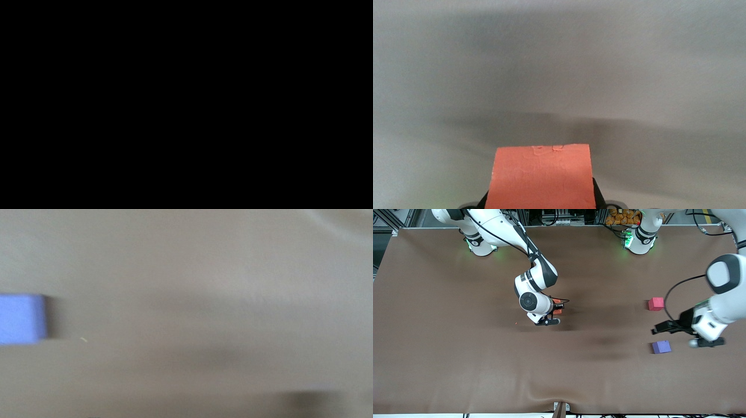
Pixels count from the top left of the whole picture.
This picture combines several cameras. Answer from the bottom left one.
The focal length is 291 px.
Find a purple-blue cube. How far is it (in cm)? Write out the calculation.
Pixel: (7, 318)
Edge pixels: (9, 294), (9, 344)
Size in the image = 344 − 294 = 50 px
Real size ≈ 6.0 cm
Distance = focal length × real size / size in the image = 291 × 6.0 / 50 = 34.9 cm
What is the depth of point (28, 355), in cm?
40.8
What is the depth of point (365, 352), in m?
0.600
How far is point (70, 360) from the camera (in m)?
0.426
